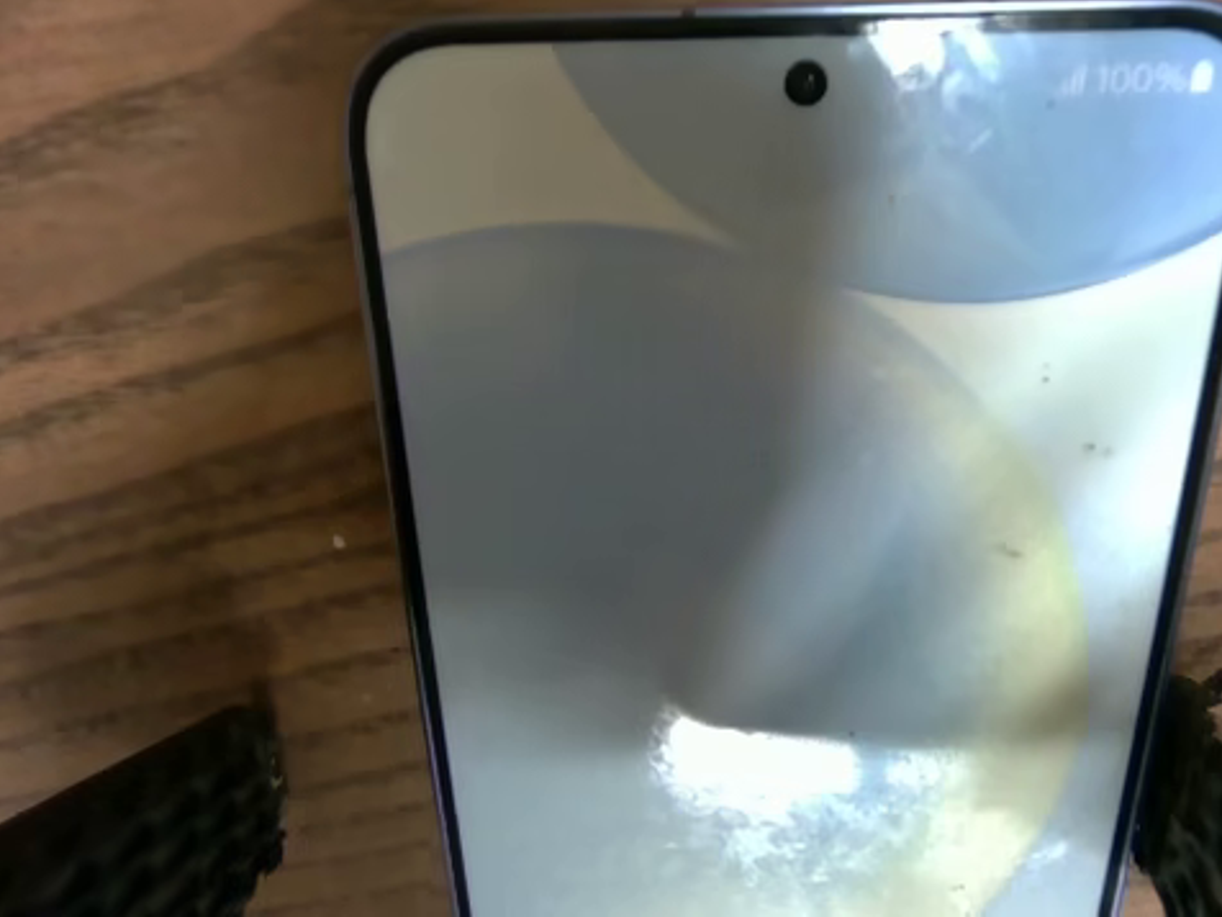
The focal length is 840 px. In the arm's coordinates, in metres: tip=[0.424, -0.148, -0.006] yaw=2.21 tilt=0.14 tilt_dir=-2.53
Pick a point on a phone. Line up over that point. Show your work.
Phone: at (809, 507)
Where the gripper would land: (671, 751)
Offset right in the picture ~ 0.012 m
Offset up in the picture ~ 0.033 m
Picture right, in the arm's axes = (cos(yaw), sin(yaw)) = (cos(2.21), sin(2.21)) = (-0.597, 0.803)
Picture up, in the arm's axes = (-sin(yaw), cos(yaw)) = (-0.803, -0.597)
Move = offset right * picture right + offset up * picture up = 0.012 * (-0.597, 0.803) + 0.033 * (-0.803, -0.597) = (-0.034, -0.010) m
Goal = tip + move = (0.424, -0.148) + (-0.034, -0.010) = (0.390, -0.158) m
Length of the move = sqrt((-0.034)**2 + (-0.010)**2) = 0.035 m
Lined up to begin with (within 0.02 m)? 0.035 >= 0.02, so no
